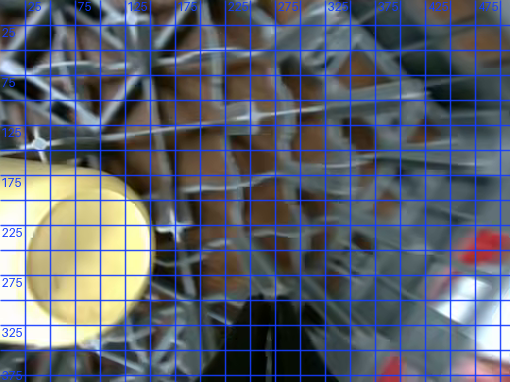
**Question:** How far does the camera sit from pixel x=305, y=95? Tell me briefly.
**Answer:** Close to 23.5 centimeters.

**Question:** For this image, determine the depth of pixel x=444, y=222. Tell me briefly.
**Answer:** It's roughly 21.8 centimeters from the lens.

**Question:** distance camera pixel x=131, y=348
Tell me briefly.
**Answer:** 22.3 centimeters, roughly.

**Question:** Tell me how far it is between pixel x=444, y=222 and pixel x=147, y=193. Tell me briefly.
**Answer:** They're about 19.1 centimeters apart.

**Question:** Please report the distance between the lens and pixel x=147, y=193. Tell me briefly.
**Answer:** 21.8 centimeters from the camera.

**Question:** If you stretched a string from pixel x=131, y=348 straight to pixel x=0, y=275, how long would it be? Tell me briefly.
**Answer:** I get 15.0 centimeters.

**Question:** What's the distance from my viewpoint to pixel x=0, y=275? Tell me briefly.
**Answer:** Roughly 9.5 centimeters.

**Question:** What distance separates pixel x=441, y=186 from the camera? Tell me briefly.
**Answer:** The depth is 23.6 centimeters.

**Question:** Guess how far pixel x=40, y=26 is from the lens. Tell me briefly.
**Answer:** I'd say 18.8 centimeters.

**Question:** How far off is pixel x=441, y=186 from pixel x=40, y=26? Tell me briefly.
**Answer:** I'd say 26.5 centimeters.

